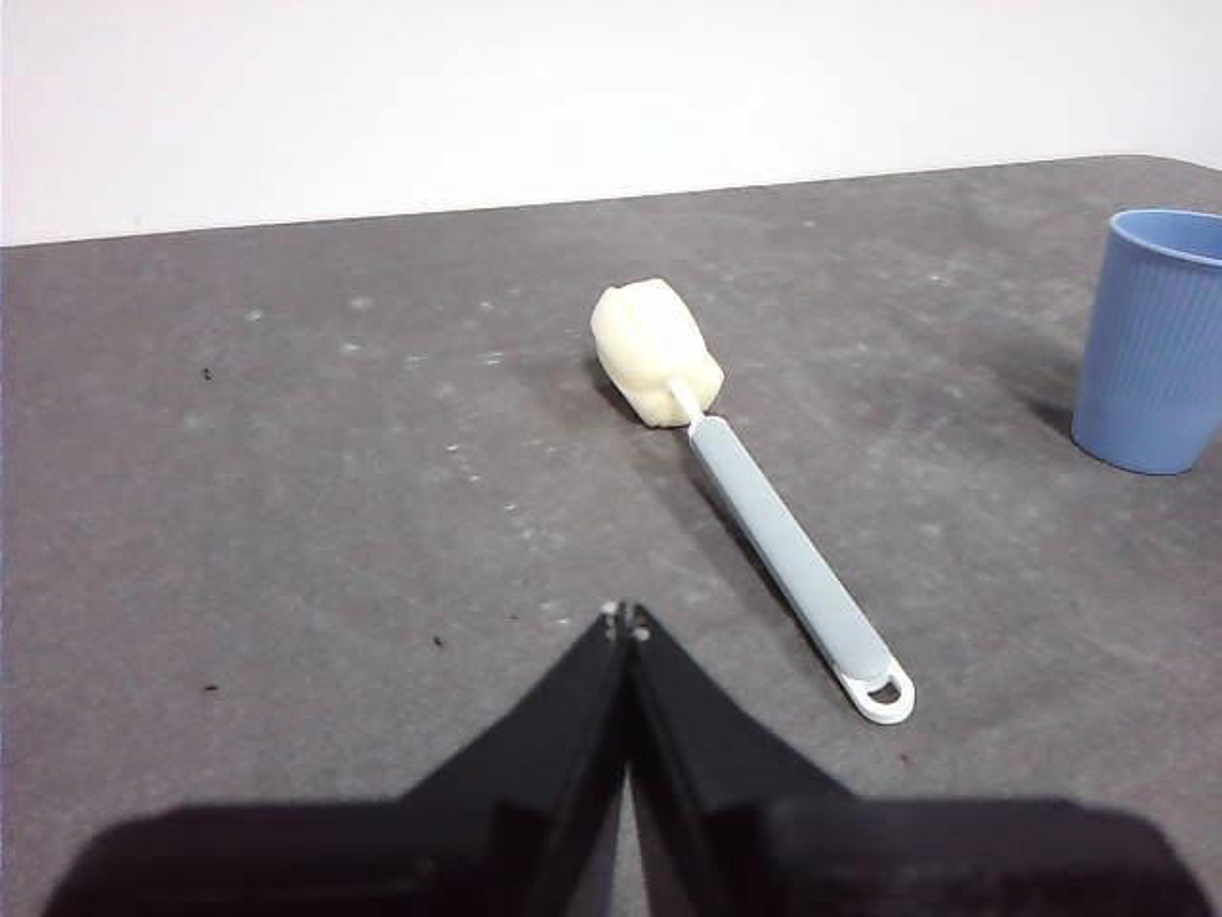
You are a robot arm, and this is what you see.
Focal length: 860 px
After a left-right mirror of this image, would the handle sit in the right or left half?
A: left
B: right
A
Which direction, right or left, is a sideways-moving arm going if it passes over the handle before the cup?
A: left
B: right
B
